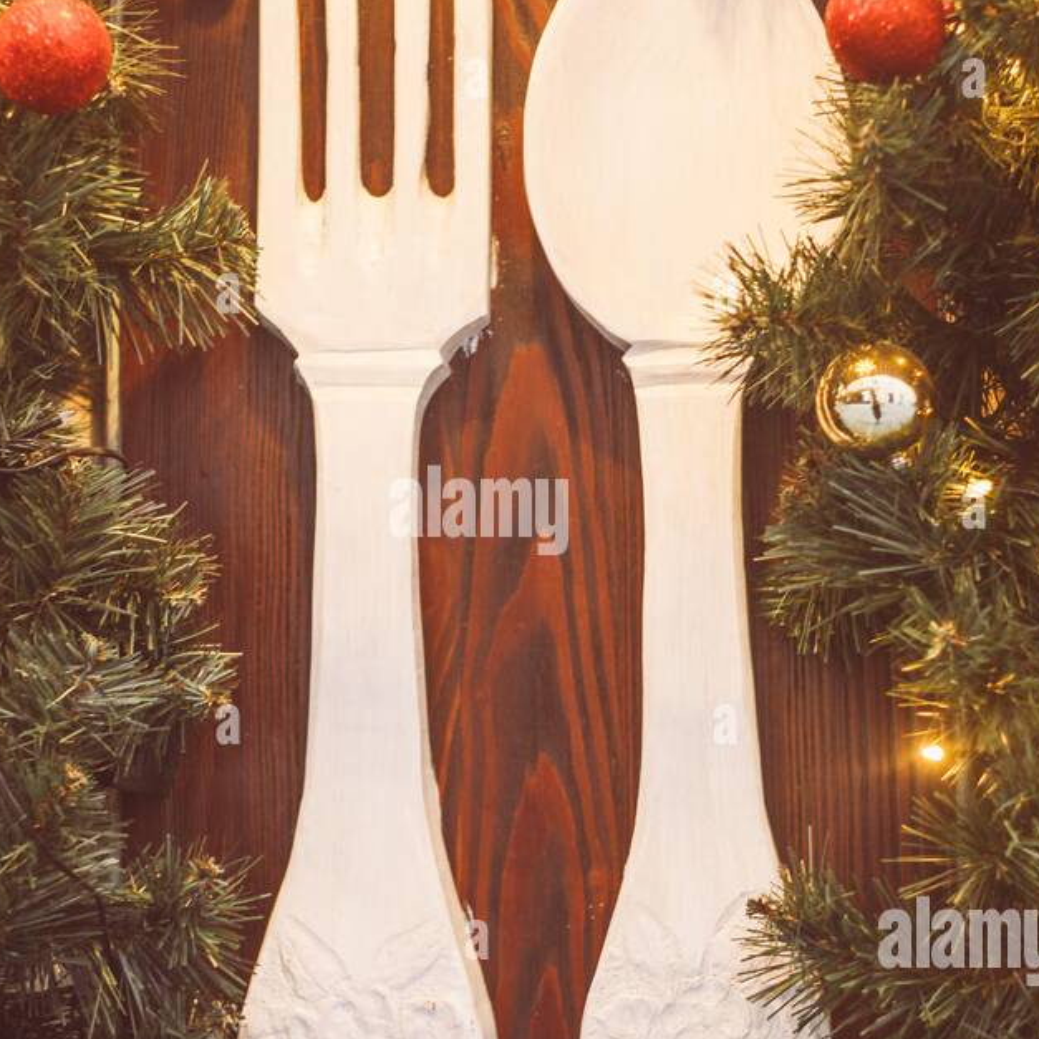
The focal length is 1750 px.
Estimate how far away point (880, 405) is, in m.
1.092
